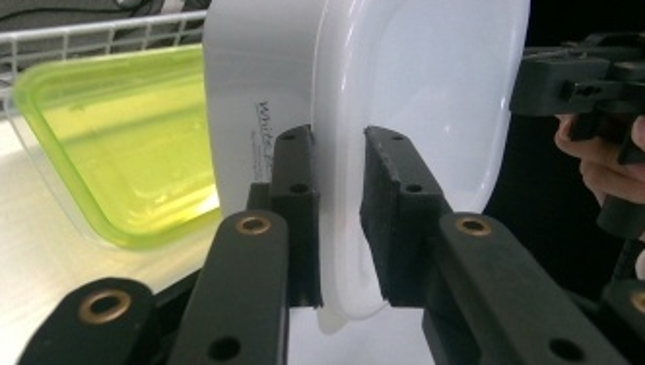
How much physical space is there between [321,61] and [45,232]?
0.183 m

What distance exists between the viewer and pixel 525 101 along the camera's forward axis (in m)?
0.190

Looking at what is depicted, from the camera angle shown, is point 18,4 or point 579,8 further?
point 18,4

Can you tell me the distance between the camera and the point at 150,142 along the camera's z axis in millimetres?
256

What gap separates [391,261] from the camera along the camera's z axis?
8.3 cm

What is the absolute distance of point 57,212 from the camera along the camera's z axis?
0.218 meters

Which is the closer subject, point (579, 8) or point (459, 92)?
point (459, 92)

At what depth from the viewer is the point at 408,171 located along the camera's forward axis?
0.282ft

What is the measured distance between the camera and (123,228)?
0.180 m

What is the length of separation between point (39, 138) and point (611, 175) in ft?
1.002

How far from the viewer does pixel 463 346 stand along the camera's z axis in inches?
2.70

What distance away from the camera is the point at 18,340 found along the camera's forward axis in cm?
17.9

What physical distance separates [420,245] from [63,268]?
0.194 meters

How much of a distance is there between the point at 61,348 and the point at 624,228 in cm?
30.1

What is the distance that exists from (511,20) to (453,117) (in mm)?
45

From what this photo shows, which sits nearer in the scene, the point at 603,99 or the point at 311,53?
the point at 311,53

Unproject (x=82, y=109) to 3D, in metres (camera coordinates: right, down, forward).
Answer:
(-0.138, -0.042, 0.236)

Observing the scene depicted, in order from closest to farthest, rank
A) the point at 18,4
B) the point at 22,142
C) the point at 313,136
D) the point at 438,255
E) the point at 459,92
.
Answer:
the point at 438,255, the point at 313,136, the point at 459,92, the point at 22,142, the point at 18,4

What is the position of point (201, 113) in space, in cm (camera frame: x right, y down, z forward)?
(-8.4, -4.8, 28.8)

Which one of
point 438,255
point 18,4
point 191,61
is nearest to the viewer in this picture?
point 438,255

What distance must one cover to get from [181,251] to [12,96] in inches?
4.47

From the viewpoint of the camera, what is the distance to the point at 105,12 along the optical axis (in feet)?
5.416

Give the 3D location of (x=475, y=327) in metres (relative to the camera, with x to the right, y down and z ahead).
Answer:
(0.021, 0.020, 0.059)
